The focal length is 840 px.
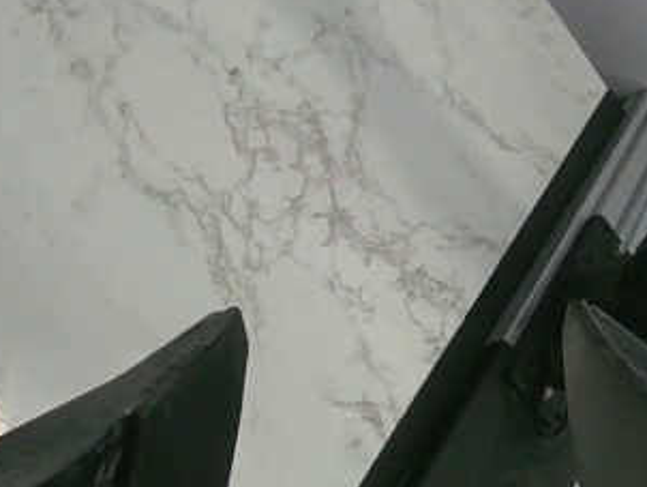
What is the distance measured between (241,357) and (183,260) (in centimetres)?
33.8

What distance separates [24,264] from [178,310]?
0.083 metres

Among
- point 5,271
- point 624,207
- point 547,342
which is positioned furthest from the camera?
point 624,207

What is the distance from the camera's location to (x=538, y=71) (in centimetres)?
72.5

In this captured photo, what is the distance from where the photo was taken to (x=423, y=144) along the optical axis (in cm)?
61.3

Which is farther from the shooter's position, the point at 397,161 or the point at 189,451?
the point at 397,161

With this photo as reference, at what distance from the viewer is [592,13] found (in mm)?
815

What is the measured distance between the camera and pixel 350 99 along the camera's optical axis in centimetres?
58.2

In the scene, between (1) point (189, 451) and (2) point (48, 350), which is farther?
(2) point (48, 350)

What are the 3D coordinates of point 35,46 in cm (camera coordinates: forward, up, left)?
(45.8, 10.5, 15.2)

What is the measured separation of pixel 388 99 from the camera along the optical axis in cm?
60.6

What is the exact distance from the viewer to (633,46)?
32.05 inches

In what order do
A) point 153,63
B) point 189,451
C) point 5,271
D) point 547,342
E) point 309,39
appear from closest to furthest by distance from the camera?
point 189,451 → point 5,271 → point 153,63 → point 309,39 → point 547,342

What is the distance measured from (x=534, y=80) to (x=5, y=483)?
694 millimetres

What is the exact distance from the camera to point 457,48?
2.188 feet

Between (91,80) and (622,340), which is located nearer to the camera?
(622,340)

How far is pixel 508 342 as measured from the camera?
1.993ft

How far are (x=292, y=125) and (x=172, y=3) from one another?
104 mm

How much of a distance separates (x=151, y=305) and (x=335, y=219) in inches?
5.54

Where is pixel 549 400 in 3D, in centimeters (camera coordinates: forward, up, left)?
(60.2, -11.4, -16.5)

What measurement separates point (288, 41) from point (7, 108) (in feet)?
0.640

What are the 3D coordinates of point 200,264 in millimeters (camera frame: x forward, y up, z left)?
(481, -12, 68)

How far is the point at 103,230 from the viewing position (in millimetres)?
454
